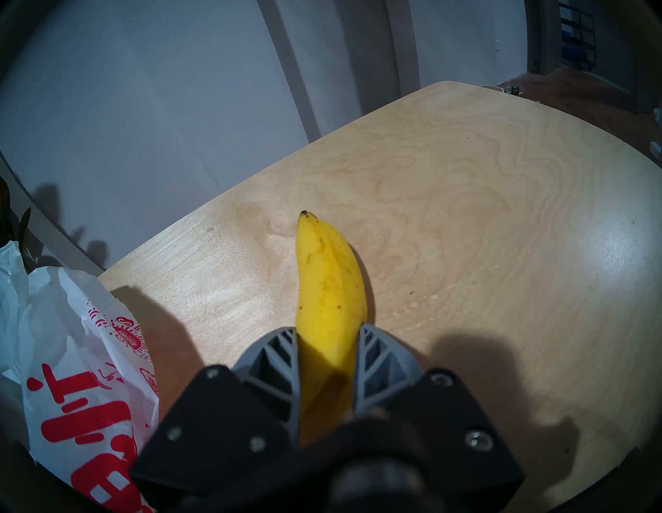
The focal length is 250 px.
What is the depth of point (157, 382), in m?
0.147
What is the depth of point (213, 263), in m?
0.204
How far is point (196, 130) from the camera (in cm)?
103.0
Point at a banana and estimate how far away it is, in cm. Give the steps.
Location: (332, 309)
Edges: (296, 316), (366, 316)
Span in pixels = 366 - 296 = 70 px
Actual span ≈ 3.3 cm
Depth = focal length · actual span / span in pixels = 250 · 3.3 / 70 = 11.8 cm
